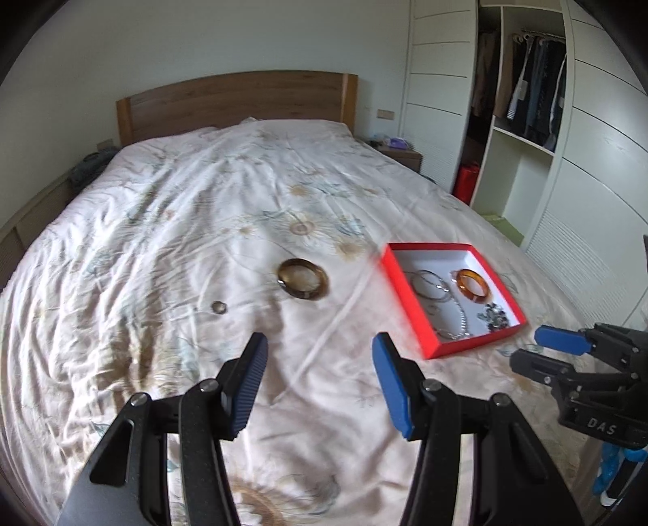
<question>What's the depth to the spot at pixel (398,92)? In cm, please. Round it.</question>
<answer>about 170 centimeters</answer>
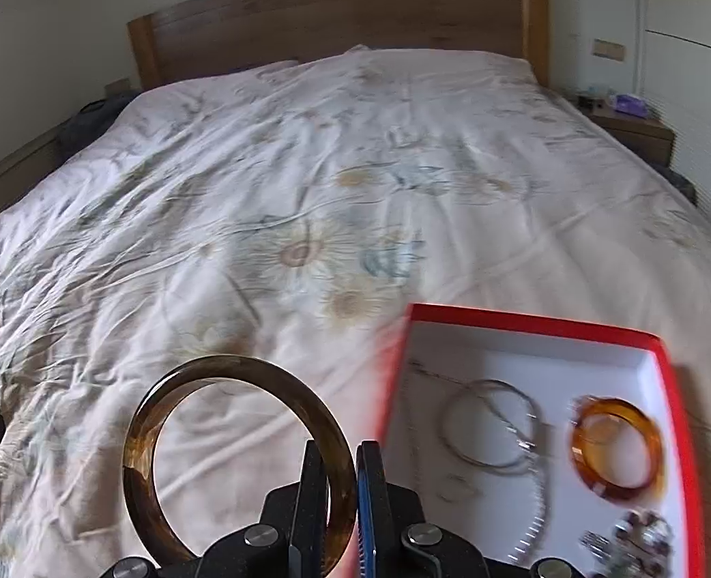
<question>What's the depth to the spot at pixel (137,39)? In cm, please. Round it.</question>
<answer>about 158 centimeters</answer>
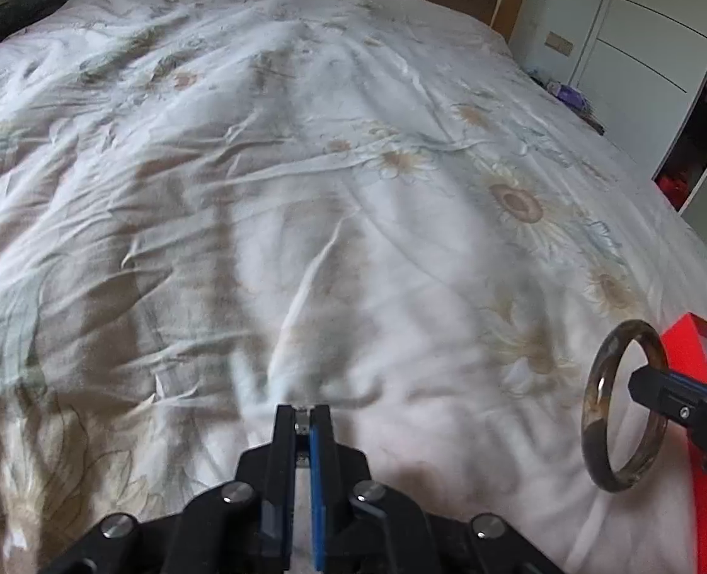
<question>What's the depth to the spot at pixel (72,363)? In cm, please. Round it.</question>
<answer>about 12 centimeters</answer>
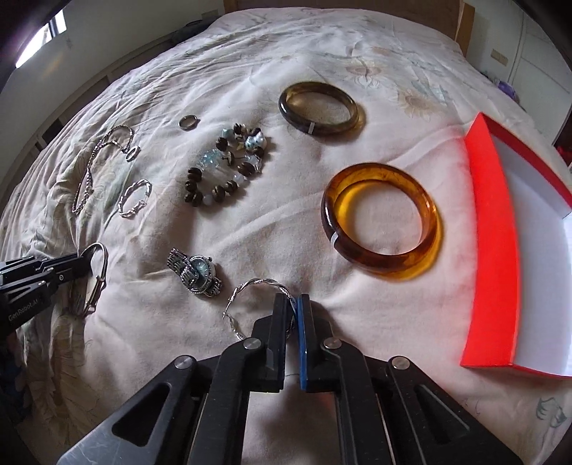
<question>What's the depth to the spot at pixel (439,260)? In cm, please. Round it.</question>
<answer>about 11 centimeters</answer>
